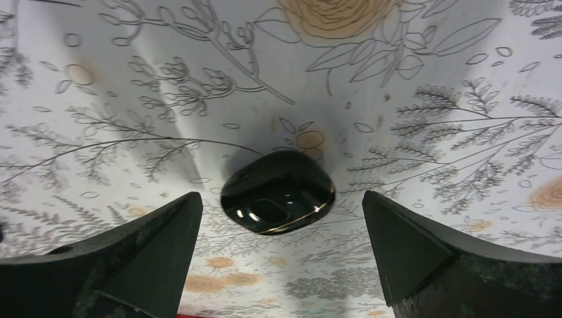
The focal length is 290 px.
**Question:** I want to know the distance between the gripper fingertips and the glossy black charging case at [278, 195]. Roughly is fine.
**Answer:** Roughly 2 cm

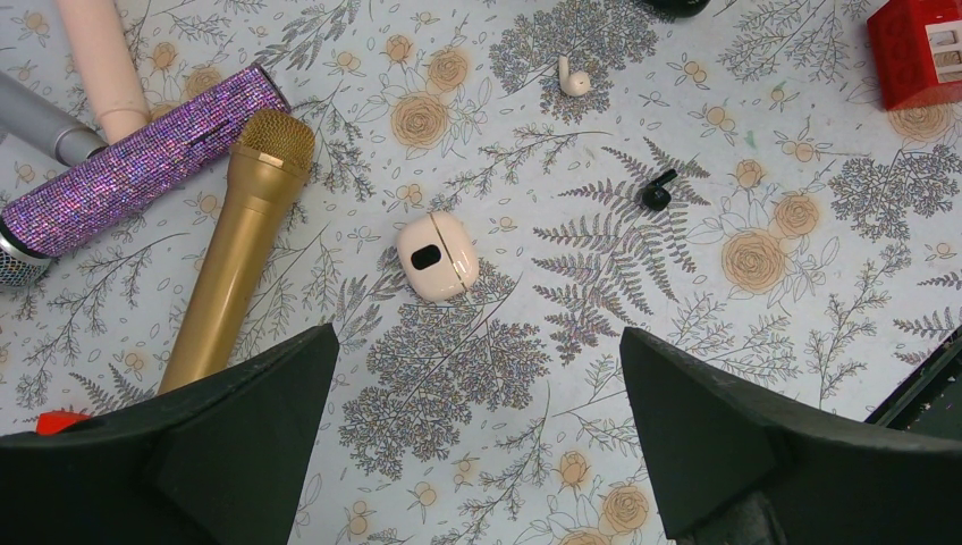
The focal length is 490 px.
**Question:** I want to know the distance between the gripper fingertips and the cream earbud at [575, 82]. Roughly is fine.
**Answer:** Roughly 23 cm

